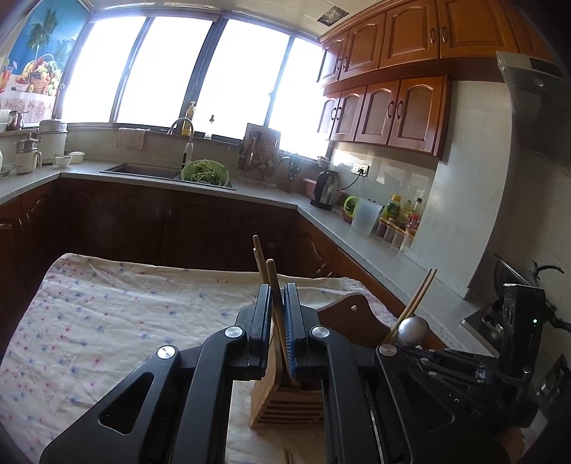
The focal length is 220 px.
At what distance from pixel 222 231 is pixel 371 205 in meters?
0.785

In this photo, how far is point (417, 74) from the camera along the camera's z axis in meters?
0.690

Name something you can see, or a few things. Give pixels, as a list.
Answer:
- light wooden chopstick [276,303]

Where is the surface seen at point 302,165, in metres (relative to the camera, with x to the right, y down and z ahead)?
(0.218, -0.542, 1.661)

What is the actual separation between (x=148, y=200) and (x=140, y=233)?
0.645 ft

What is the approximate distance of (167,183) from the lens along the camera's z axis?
0.998 metres

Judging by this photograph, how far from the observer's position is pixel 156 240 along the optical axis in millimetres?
1090

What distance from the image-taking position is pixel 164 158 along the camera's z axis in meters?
1.388

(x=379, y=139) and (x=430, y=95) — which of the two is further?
(x=379, y=139)

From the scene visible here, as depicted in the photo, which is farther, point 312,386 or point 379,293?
point 379,293

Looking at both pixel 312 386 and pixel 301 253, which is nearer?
pixel 312 386

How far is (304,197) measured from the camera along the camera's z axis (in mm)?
1577

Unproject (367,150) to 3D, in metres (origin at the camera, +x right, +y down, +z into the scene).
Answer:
(0.636, -0.577, 1.339)

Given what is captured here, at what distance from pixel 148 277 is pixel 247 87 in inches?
69.01

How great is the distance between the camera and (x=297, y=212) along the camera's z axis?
48.14 inches

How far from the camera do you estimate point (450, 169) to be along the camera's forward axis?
66.9 centimetres

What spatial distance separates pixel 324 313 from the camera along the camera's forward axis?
202 mm

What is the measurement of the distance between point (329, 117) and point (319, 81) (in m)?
0.350
